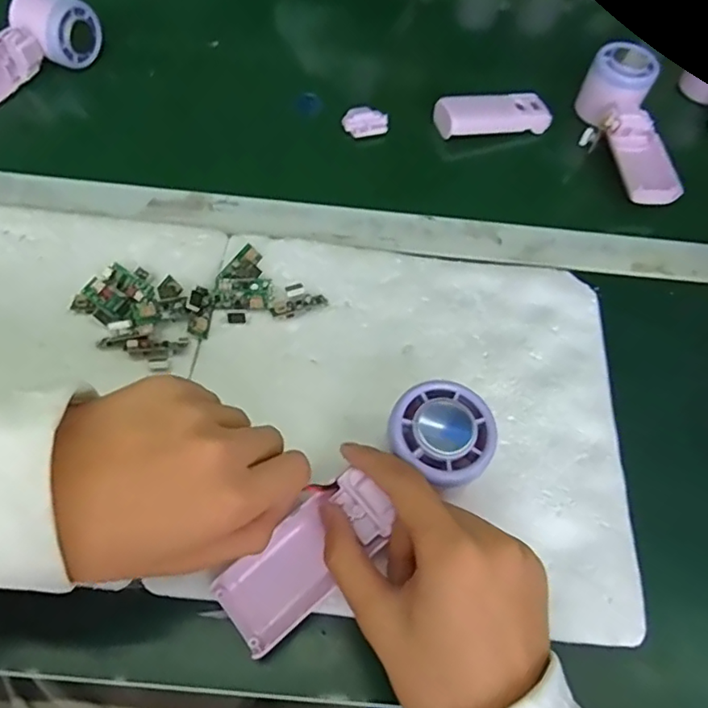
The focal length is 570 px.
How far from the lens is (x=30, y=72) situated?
1.677 feet

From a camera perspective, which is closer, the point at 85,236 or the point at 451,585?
the point at 451,585

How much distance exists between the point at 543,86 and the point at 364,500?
0.681 metres

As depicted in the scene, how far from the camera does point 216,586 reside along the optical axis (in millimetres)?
287

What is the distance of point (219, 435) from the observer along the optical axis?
0.243 m

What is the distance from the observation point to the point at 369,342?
380mm

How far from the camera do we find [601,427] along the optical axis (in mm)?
362

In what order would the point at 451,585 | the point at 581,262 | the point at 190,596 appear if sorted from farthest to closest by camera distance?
the point at 581,262 > the point at 190,596 > the point at 451,585

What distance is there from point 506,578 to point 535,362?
177 mm

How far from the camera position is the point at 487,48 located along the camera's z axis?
731mm

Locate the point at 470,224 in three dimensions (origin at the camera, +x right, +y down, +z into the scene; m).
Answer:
(0.094, -0.104, 0.456)

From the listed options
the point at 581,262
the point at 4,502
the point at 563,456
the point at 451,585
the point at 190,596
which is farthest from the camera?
the point at 581,262

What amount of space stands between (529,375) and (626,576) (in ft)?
0.428

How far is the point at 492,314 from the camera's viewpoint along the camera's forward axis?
40.0 centimetres

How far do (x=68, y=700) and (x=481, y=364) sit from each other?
346 millimetres

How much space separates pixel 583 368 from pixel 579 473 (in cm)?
7.6

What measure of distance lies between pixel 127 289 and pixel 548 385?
0.289 m

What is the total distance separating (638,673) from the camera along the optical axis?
33.3 centimetres

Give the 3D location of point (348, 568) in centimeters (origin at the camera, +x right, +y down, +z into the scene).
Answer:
(-0.2, 10.1, 26.6)

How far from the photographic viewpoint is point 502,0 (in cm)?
69.8

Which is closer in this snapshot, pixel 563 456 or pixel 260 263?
pixel 563 456

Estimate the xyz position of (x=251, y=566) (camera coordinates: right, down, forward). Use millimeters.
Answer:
(-53, 110, 294)

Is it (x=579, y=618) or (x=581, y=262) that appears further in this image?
(x=581, y=262)
